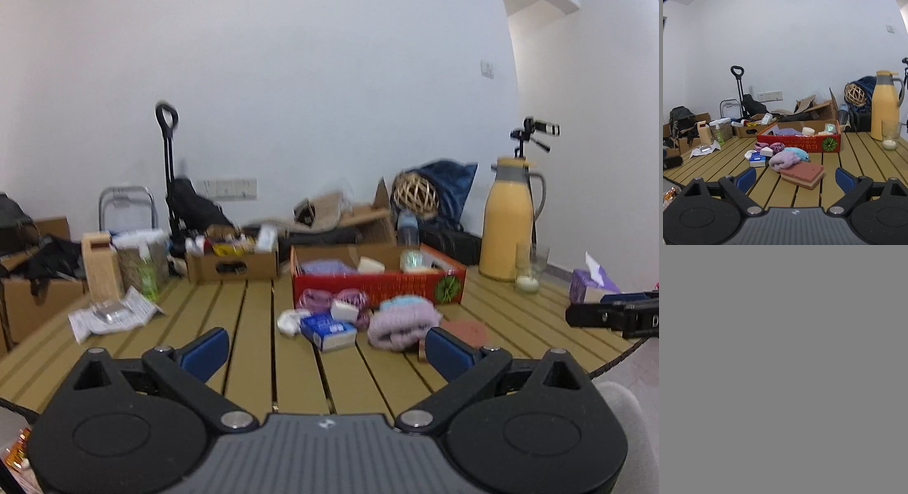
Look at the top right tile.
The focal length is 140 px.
A straight line from the slatted table at (x=862, y=156) to the surface at (x=794, y=126) would be 39.1 centimetres long.
A straight line from the surface at (x=772, y=98) to the surface at (x=877, y=91) would be 99.1 centimetres long.
A straight line from the surface at (x=867, y=63) to the surface at (x=765, y=194) would be 128.7 centimetres long.
A straight line from the surface at (x=762, y=195) to the surface at (x=852, y=73) would be 119.7 centimetres long.
Relative to the camera, the surface at (x=852, y=73) sits at a depth of 109.5 centimetres.
